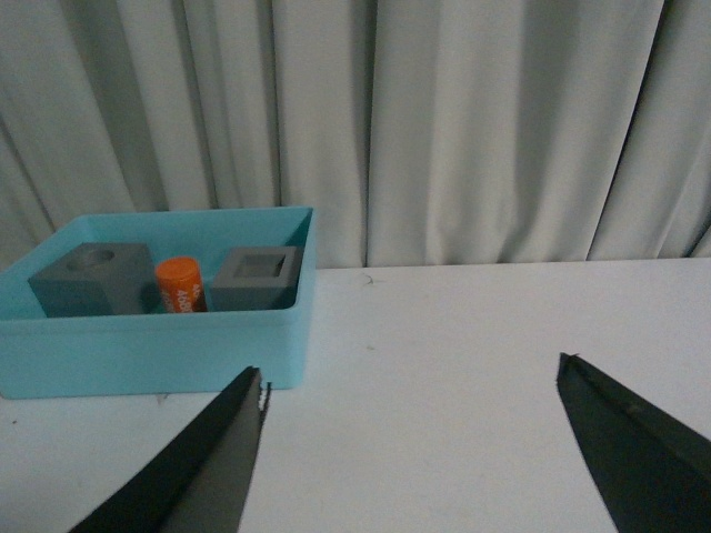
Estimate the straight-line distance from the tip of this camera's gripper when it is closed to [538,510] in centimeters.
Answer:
31.1

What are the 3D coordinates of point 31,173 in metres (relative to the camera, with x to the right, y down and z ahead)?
(-0.412, -0.125, 0.556)

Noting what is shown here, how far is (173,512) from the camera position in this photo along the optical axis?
0.203ft

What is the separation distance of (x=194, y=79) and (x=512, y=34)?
1.199 feet

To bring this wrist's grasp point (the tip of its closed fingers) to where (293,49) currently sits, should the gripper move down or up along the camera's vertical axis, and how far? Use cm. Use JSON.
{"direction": "up", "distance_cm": 26.8}

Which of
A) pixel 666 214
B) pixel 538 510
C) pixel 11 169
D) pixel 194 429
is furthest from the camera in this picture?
pixel 666 214

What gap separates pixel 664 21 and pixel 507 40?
165 mm

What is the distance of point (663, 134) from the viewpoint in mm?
529

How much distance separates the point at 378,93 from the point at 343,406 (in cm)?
34.9

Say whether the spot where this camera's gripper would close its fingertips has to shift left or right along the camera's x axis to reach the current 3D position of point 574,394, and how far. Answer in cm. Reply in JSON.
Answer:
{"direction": "right", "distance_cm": 3.9}

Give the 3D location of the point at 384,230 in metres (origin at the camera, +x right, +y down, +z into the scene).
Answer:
(0.040, -0.058, 0.616)

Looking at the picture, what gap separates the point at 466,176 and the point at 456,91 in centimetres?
11.1

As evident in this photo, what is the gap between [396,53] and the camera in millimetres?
482

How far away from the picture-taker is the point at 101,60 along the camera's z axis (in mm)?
505

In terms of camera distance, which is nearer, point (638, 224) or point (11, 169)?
point (11, 169)

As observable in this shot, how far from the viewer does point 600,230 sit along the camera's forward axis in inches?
24.70

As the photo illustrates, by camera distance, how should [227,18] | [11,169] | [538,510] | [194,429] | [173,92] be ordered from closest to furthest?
[194,429] → [538,510] → [227,18] → [173,92] → [11,169]

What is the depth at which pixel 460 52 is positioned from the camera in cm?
48.7

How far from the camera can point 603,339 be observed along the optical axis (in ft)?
1.64

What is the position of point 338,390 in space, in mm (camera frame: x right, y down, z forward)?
(-18, 119, 443)

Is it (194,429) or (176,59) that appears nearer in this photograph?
(194,429)

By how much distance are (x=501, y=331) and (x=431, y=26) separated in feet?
1.14

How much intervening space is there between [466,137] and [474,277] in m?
0.19

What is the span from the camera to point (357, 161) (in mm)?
574

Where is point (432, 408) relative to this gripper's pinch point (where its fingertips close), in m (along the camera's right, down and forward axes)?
(0.065, 0.107, 0.321)

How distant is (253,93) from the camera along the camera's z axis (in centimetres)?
50.8

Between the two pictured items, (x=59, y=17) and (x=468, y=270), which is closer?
(x=59, y=17)
